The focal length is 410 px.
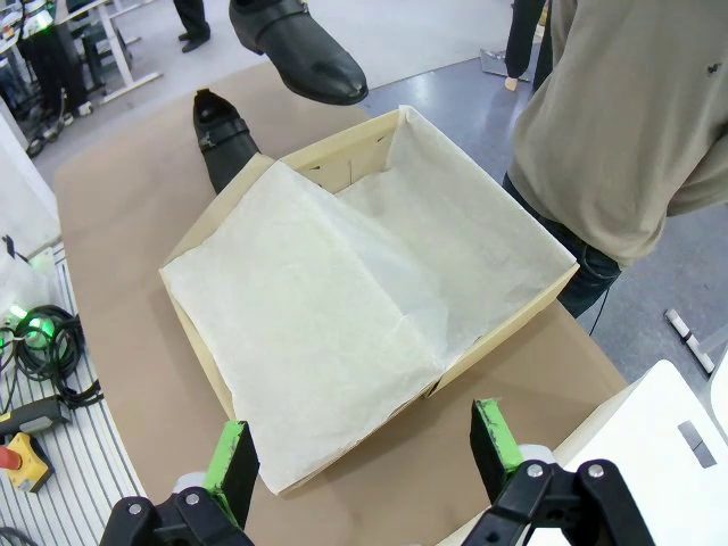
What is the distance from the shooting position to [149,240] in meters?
0.630

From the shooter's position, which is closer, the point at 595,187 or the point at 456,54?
the point at 595,187

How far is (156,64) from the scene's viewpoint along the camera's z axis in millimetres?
2239

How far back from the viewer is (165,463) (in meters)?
0.455

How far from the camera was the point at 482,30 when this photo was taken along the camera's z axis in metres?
2.061

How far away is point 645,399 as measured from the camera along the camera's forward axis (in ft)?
1.037

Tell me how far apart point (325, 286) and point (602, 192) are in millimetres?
360

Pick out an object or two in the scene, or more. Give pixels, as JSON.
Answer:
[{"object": "box", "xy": [196, 339]}]

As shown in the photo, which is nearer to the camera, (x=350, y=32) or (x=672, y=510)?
(x=672, y=510)

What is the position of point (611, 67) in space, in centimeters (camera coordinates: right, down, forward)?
(28.0, -24.1, 35.2)

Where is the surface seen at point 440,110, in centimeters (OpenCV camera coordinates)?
(39.9, -84.5, 185.6)

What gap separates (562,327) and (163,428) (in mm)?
526

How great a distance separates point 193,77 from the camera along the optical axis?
2.055 m

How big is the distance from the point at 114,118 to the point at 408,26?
182.6 cm

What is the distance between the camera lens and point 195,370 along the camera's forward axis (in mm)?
510

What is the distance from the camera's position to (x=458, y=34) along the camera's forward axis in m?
2.046

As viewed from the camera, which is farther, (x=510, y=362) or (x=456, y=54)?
(x=456, y=54)

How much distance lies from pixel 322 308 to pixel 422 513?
24.5cm
